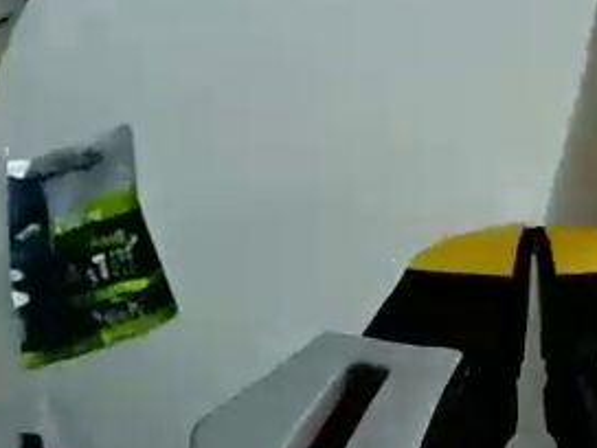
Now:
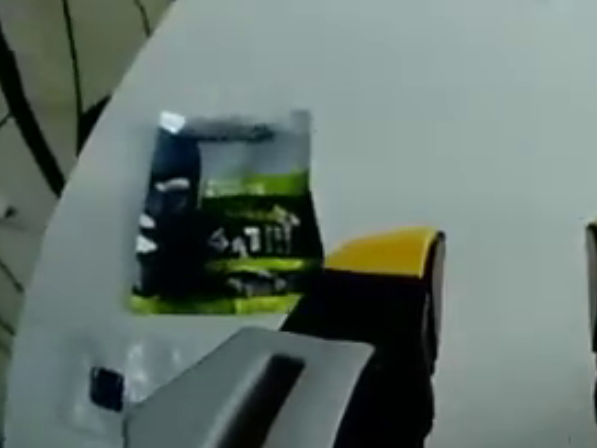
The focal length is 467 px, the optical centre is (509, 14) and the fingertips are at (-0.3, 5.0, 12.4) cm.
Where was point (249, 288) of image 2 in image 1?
[108, 318]
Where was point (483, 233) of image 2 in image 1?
[320, 217]
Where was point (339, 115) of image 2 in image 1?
[165, 123]
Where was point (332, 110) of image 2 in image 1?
[158, 120]
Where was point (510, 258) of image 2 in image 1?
[340, 234]
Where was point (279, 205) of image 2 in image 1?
[118, 226]
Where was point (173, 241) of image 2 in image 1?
[40, 288]
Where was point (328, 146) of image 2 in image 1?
[151, 155]
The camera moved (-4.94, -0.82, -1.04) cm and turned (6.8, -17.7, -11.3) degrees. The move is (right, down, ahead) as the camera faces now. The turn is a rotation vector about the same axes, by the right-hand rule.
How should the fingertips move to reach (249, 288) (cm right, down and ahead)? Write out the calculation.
Match in image 1: (108, 318)
Lens distortion: too large to triangulate
Depth by eye ~ 18.0 cm
Right of the camera ~ -13.3 cm
Down from the camera ~ 14.0 cm
From the fingertips = (right, down, depth) - fingertips = (-13.3, 14.0, 18.0) - (-0.3, 5.0, 12.4) = (-13.0, 9.0, 5.6) cm
Between the fingers? no
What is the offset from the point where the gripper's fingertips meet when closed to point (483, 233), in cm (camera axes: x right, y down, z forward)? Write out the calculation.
Match in image 1: (320, 217)
Lens distortion: too large to triangulate
Depth by eye ~ 24.6 cm
Right of the camera ~ -1.4 cm
Down from the camera ~ 12.5 cm
From the fingertips = (right, down, depth) - fingertips = (-1.4, 12.5, 24.6) - (-0.3, 5.0, 12.4) = (-1.1, 7.5, 12.2) cm
Between the fingers? no
